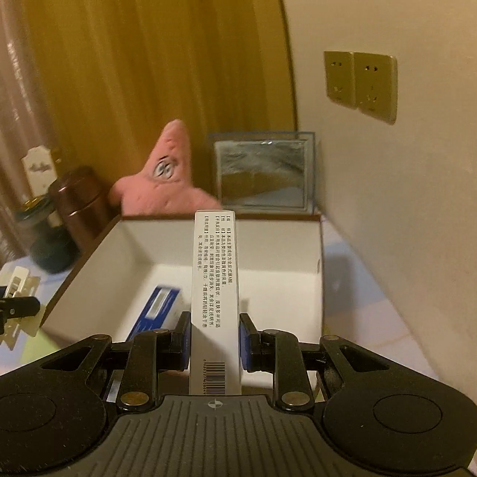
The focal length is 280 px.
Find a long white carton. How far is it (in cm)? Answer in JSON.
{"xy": [214, 373], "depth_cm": 11.5}
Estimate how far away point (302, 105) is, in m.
0.494
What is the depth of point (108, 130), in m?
0.486
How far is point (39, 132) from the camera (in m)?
1.104
